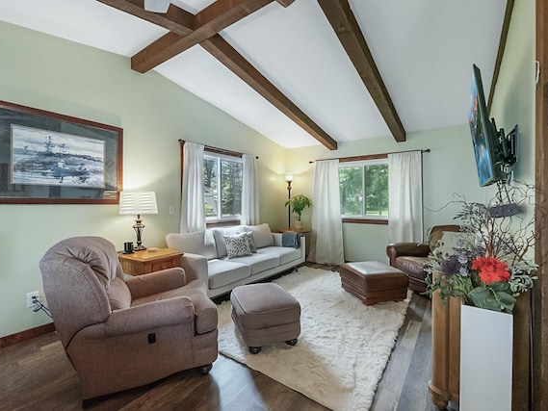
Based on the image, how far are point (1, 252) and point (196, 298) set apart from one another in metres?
1.78

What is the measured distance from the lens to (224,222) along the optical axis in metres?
4.33

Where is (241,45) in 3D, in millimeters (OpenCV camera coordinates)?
(-357, -1756, 2794)

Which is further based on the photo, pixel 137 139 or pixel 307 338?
pixel 137 139

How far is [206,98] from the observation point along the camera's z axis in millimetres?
3874

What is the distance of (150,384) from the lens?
1723 mm

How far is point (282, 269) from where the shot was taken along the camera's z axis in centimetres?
393

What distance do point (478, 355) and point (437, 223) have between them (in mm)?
3324

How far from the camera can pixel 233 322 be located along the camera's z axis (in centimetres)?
255

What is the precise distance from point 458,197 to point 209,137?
13.0 feet

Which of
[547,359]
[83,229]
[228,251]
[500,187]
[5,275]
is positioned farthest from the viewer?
[228,251]

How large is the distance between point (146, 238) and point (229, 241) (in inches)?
42.4

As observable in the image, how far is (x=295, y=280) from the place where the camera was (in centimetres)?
390

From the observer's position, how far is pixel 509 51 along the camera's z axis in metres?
2.03

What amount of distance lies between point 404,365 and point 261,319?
1.12m

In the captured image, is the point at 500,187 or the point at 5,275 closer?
the point at 500,187

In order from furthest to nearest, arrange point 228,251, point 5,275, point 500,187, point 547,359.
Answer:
point 228,251, point 5,275, point 500,187, point 547,359

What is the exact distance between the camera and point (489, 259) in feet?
3.85

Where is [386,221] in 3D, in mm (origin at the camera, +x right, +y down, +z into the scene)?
(2014, 296, 4491)

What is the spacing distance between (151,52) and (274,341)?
316cm

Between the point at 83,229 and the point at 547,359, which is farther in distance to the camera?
the point at 83,229

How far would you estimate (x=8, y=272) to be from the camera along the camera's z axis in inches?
88.6

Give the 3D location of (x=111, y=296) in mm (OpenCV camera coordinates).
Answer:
(-1090, 615, 1715)
